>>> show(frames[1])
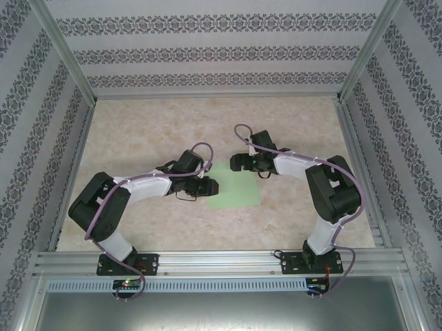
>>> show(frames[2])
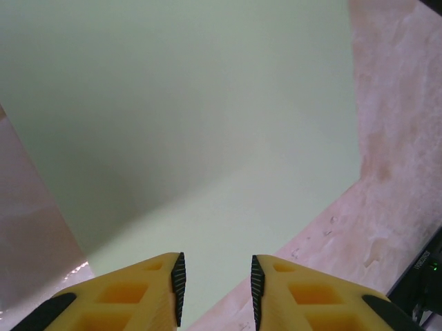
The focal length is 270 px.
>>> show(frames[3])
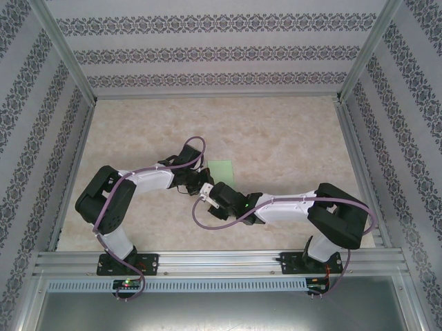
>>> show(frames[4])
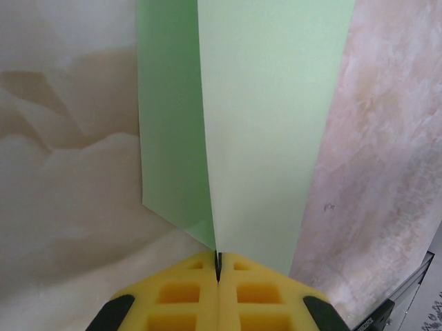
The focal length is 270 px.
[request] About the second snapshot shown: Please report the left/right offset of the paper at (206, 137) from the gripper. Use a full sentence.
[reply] The lateral move that lines the hand up with the paper at (206, 137) is 0.6 cm to the left.
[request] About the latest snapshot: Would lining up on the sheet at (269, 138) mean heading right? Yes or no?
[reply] Yes
